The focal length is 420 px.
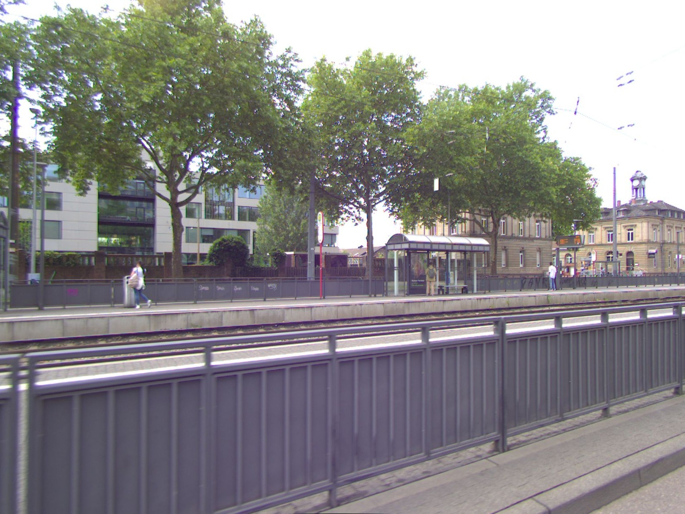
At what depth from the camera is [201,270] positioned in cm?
3425

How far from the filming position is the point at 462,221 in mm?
50773

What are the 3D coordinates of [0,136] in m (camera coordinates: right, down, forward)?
(-18.02, -6.08, 22.23)

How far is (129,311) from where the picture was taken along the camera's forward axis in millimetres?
12233

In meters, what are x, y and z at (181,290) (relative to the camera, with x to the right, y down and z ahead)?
(-6.21, 1.23, 16.20)

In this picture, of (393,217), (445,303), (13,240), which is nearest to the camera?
(445,303)

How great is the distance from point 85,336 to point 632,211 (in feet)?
282

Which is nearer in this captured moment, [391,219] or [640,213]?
[391,219]

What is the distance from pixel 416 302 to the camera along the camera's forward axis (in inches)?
654

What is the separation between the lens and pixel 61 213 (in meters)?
58.0

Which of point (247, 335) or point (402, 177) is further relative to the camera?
point (402, 177)

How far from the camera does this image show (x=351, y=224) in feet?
124

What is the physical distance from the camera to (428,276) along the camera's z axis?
828 inches

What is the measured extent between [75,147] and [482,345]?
23.2 meters

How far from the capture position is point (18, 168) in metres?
24.6

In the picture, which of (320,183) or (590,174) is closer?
(320,183)

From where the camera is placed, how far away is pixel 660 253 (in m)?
74.6

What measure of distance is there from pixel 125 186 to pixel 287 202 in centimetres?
2126

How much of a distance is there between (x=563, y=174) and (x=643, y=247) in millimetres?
52153

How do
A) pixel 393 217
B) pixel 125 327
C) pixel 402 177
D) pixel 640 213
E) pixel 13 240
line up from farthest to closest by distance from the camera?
pixel 640 213, pixel 393 217, pixel 402 177, pixel 13 240, pixel 125 327

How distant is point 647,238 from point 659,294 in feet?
195

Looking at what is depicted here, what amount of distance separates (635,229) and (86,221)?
8778cm

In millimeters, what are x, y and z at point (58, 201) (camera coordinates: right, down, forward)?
(-38870, -7279, 57592)
